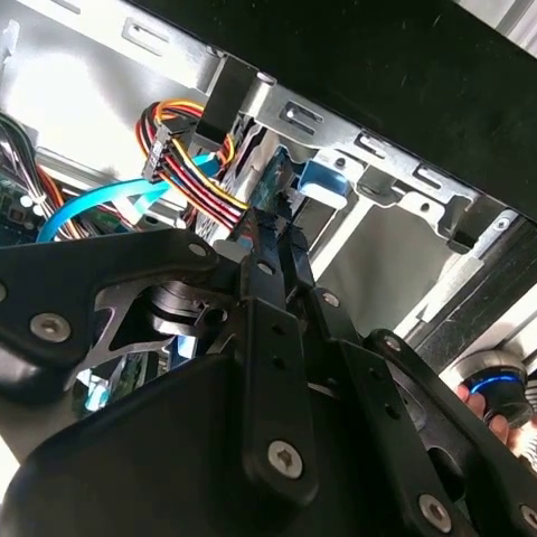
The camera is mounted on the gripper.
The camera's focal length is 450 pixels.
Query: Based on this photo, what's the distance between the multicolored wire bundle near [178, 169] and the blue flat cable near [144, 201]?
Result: 0.101 m
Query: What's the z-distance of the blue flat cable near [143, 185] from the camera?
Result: 0.197 m
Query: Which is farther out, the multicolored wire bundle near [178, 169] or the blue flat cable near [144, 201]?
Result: the blue flat cable
